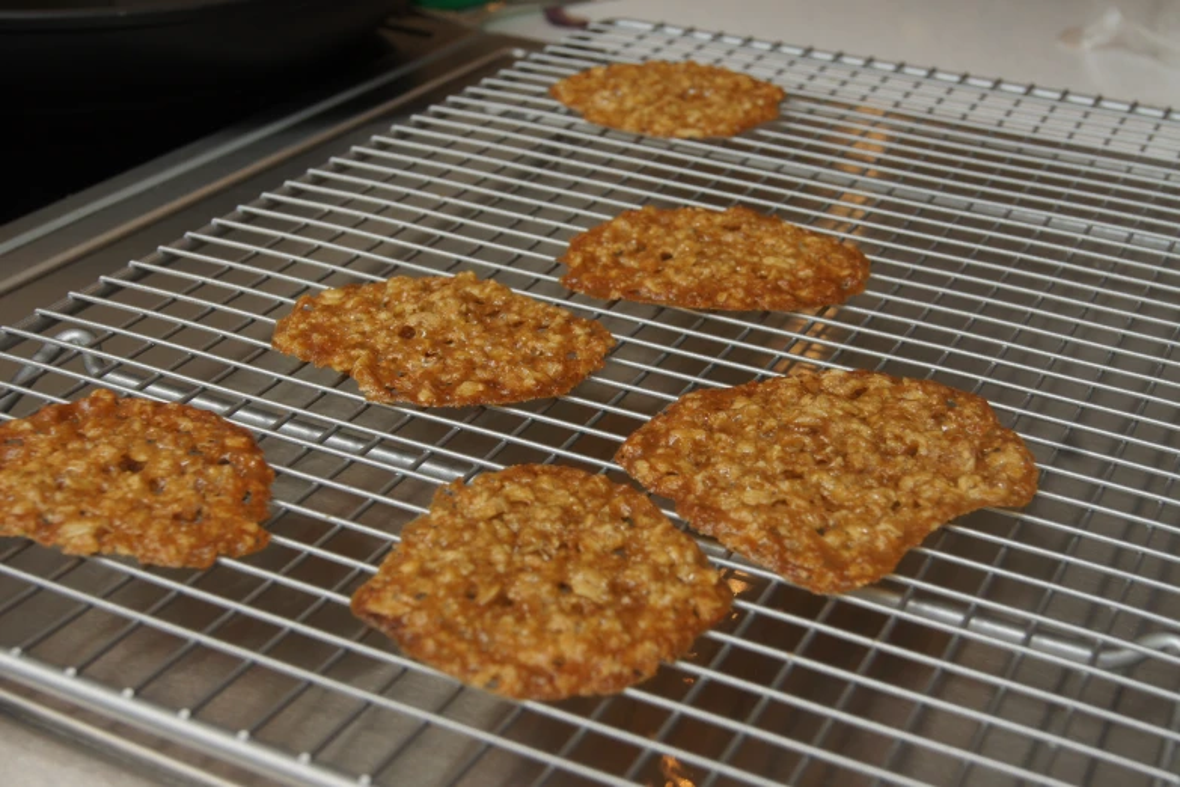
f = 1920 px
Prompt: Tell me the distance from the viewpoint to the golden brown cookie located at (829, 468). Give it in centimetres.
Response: Around 41.6 centimetres.

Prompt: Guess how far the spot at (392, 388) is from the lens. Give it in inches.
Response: Somewhere near 17.2 inches.

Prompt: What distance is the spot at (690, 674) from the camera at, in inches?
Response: I'd say 14.6 inches.

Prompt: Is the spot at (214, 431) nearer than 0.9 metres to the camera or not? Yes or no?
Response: Yes

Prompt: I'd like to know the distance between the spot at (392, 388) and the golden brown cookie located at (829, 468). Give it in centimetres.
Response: 10.0 centimetres or so.

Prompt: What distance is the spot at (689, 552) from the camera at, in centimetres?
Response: Roughly 39.1 centimetres from the viewpoint.

